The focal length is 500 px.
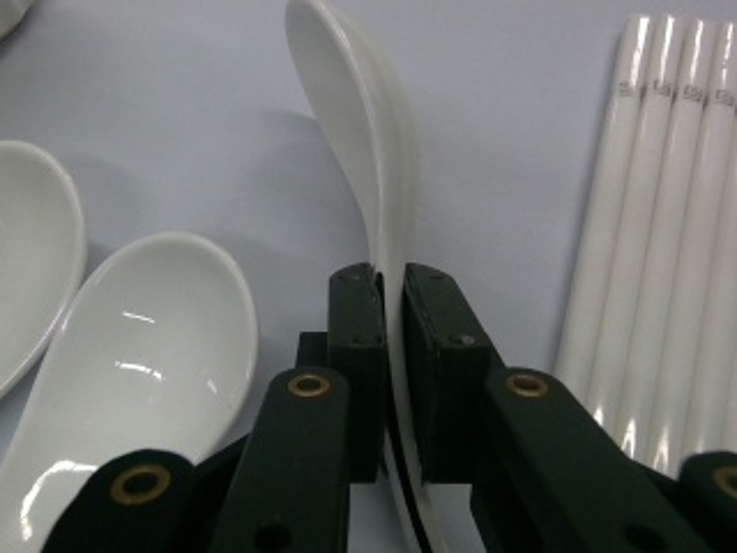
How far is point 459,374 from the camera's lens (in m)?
0.07

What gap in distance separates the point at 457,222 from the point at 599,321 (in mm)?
40

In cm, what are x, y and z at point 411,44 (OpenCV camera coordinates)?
(1.3, -7.1, 15.3)

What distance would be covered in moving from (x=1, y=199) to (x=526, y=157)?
0.13 m

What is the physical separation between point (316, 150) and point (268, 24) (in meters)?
0.06

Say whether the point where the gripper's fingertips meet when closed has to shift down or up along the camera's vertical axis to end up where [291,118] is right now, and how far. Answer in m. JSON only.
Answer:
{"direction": "up", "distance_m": 0.051}

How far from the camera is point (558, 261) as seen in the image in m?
0.12

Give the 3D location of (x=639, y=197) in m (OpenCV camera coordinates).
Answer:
(0.065, -0.019, 0.123)

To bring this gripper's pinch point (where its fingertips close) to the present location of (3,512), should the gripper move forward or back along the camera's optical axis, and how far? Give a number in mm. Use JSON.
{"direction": "back", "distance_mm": 24}

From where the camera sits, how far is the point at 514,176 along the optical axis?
13.3cm

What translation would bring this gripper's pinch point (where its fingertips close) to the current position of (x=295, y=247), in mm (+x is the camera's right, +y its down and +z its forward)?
(-22, -14, 11)

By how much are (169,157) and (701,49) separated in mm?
152

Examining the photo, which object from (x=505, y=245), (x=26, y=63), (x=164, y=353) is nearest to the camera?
(x=164, y=353)

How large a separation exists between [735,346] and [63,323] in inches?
5.50

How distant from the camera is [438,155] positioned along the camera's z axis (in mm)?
135

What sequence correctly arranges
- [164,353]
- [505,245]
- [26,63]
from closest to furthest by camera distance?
[164,353] → [505,245] → [26,63]

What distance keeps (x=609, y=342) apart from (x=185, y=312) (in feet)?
0.29

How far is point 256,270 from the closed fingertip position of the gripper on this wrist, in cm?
3.3

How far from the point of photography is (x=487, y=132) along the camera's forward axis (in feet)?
0.46

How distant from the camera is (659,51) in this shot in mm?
144

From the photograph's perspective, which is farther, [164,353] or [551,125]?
[551,125]

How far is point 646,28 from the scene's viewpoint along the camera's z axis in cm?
14.8

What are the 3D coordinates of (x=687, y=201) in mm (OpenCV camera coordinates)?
(77, -18, 124)

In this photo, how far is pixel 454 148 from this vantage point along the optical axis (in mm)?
136

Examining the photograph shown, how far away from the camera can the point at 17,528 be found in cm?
8.8

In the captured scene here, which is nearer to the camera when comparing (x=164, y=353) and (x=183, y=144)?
(x=164, y=353)

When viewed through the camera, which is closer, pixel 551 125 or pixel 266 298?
pixel 266 298
